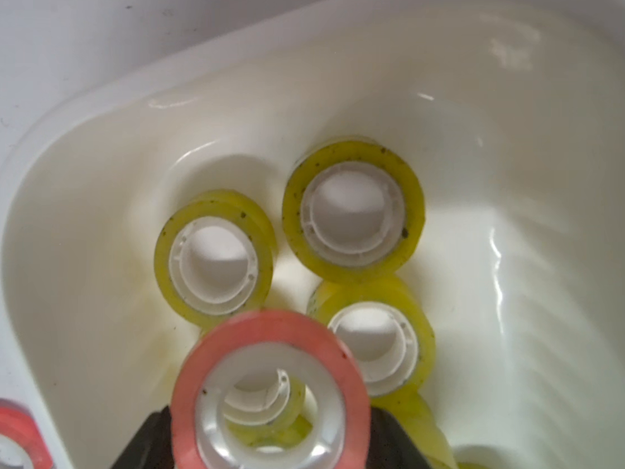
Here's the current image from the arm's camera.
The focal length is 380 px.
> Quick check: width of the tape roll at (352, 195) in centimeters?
around 4.8 cm
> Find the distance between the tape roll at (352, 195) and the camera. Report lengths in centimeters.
around 13.6 cm
